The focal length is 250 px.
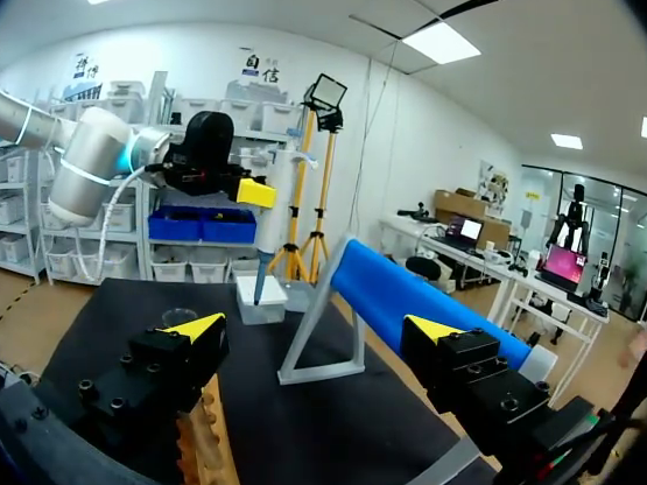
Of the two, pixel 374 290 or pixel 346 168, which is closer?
pixel 374 290

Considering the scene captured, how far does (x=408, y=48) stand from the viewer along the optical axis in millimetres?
1844

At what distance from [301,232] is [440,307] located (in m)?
2.37

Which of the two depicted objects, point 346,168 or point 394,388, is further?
point 346,168

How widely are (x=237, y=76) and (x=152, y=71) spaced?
2.914 feet

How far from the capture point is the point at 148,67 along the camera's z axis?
1434mm

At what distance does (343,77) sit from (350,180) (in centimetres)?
115.3

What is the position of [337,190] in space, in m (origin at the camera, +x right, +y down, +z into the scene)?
(0.148, -0.542, 2.539)

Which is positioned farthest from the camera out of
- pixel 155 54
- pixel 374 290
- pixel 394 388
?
pixel 155 54

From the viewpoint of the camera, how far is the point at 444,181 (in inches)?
124.12

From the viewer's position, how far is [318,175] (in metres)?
2.42

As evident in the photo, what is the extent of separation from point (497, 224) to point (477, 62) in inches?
79.34

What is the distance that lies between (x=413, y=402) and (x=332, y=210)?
91.25 inches

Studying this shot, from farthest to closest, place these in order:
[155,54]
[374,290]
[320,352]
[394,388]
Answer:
[155,54]
[320,352]
[394,388]
[374,290]

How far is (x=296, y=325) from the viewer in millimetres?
559

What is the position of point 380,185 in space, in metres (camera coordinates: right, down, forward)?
(0.664, -0.650, 2.748)

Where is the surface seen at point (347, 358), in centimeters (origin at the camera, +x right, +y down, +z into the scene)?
(5.2, 24.0, 46.9)

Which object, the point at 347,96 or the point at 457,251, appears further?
the point at 347,96

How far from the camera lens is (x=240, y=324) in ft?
1.72

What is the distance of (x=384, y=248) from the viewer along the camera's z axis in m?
2.88

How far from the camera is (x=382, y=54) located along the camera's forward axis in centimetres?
209.1

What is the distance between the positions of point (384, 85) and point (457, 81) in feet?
3.31

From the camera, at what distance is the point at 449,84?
2420 mm
